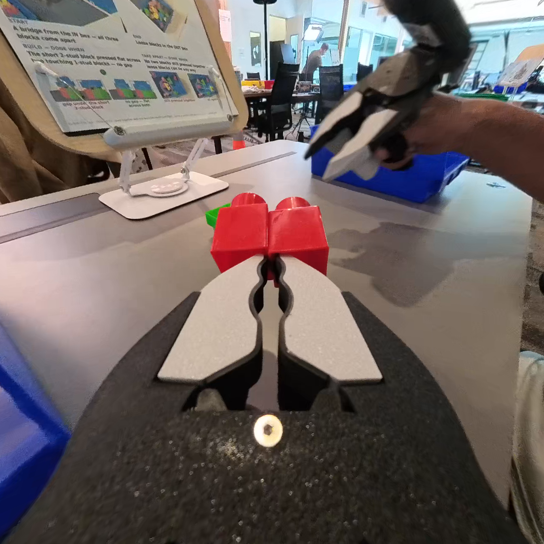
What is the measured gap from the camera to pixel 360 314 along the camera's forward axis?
0.277 feet

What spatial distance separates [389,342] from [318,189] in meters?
0.47

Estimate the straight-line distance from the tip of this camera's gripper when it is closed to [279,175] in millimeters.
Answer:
491

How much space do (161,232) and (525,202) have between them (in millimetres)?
681

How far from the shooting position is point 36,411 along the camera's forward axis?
0.348ft

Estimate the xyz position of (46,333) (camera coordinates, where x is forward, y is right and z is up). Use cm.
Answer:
(21.9, -21.6, -5.8)

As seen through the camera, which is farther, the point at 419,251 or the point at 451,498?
the point at 419,251

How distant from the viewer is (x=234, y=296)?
0.09m

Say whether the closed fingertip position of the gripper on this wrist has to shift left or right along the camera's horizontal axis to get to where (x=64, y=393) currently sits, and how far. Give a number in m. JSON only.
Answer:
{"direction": "left", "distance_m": 0.159}

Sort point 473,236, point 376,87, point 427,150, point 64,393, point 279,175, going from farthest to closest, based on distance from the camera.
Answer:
point 279,175, point 473,236, point 427,150, point 376,87, point 64,393

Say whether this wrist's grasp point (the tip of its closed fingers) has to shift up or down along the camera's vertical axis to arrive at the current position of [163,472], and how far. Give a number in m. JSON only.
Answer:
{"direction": "down", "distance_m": 0.047}

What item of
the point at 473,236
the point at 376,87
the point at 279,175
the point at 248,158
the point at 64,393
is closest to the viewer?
the point at 64,393

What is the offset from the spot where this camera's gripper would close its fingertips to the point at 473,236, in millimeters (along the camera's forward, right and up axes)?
(207, 310, 45)

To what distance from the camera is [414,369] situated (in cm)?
6.5

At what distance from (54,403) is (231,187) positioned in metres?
0.46

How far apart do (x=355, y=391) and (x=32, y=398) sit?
0.470 ft

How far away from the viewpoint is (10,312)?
23.8 centimetres

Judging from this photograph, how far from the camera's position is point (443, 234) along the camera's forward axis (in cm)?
35.5

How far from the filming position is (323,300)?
91 millimetres

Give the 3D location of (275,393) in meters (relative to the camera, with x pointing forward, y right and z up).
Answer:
(0.176, 0.003, -0.094)

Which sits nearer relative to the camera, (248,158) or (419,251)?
(419,251)

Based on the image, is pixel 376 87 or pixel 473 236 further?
pixel 473 236

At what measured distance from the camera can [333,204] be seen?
17.24 inches

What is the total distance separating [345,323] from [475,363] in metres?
0.20

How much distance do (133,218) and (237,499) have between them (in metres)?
0.44

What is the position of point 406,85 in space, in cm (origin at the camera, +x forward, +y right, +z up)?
(23.1, 13.6, 18.8)

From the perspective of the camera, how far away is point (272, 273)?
13.2 centimetres
